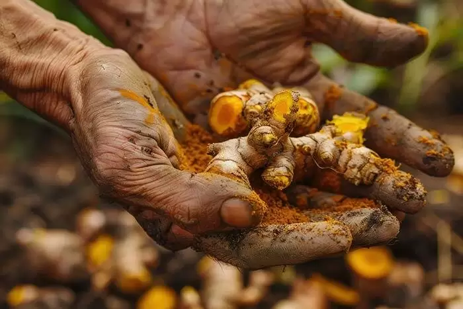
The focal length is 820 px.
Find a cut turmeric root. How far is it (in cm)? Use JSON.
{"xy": [295, 151], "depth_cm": 39.6}
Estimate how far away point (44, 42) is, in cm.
43.5
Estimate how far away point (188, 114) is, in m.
0.46
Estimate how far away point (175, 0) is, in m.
0.48
